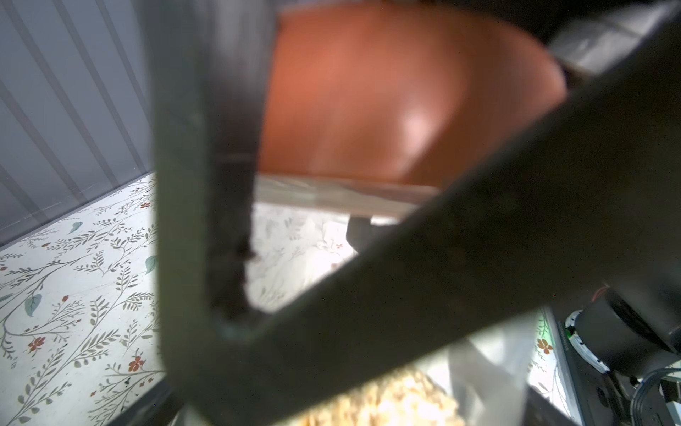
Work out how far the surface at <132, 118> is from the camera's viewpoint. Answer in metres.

Depth: 0.475 metres.

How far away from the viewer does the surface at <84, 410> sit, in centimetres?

20.9 centimetres from the camera.

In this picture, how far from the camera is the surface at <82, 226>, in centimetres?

I'd say 37.4 centimetres.

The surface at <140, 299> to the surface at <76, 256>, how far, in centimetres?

approx 13.7 centimetres

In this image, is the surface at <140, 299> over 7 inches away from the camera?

Yes

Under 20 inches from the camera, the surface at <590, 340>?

Yes

